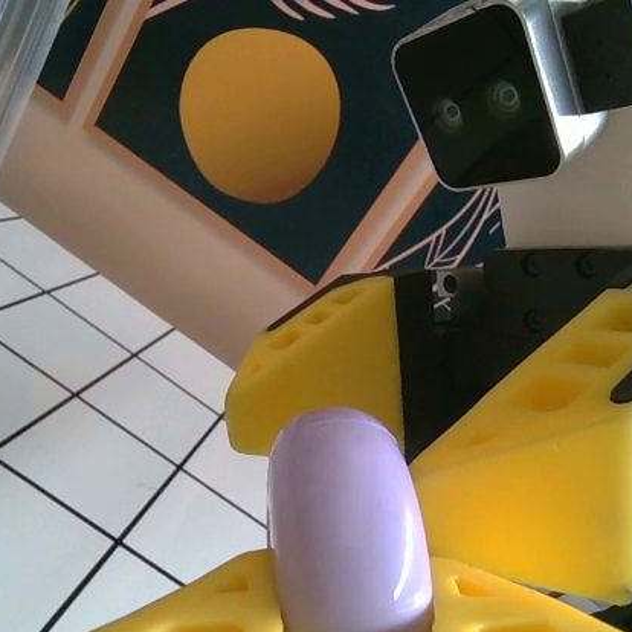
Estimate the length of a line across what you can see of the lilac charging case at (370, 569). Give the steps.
Real size ≈ 1.9 cm
Endpoints: (277, 579), (429, 564)
Size in pixels = √((429 - 277)² + (579 - 564)²) = 153 px
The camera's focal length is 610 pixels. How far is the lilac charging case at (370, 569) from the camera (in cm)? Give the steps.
Distance from the camera = focal length · real size / size in pixels = 610 · 1.9 / 153 = 7.6 cm
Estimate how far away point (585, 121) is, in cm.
14.2
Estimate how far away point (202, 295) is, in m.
0.719
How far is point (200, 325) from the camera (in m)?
0.731
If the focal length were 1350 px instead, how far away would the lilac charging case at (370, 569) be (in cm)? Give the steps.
Distance from the camera = focal length · real size / size in pixels = 1350 · 1.9 / 153 = 16.8 cm
